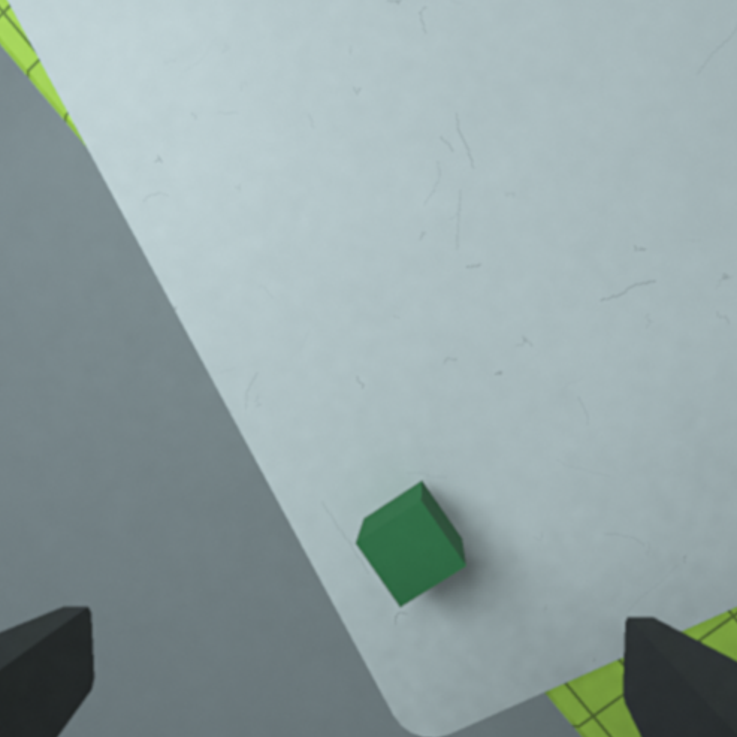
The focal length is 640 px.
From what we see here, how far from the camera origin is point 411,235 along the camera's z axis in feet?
0.674

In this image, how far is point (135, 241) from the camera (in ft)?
2.877

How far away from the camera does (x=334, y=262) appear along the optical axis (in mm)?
209

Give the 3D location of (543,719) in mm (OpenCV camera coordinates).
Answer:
(242, 486, 875)

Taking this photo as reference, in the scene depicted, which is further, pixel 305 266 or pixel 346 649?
pixel 346 649

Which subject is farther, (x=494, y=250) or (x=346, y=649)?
(x=346, y=649)

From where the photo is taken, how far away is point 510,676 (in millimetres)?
214

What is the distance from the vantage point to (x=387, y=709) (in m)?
0.895

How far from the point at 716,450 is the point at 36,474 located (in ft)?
3.057

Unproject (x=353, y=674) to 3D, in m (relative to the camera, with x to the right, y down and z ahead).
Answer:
(-0.021, 0.432, 0.896)

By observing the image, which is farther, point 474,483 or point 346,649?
point 346,649

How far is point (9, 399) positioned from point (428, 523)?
2.933 ft

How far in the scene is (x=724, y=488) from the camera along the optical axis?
20.2 centimetres

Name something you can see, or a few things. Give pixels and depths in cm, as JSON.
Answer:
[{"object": "cube", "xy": [411, 544], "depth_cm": 18.9}]

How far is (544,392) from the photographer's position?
205 mm

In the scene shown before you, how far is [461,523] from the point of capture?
21.1 cm

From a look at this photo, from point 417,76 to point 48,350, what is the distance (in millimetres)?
841

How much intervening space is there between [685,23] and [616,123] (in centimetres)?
3.5
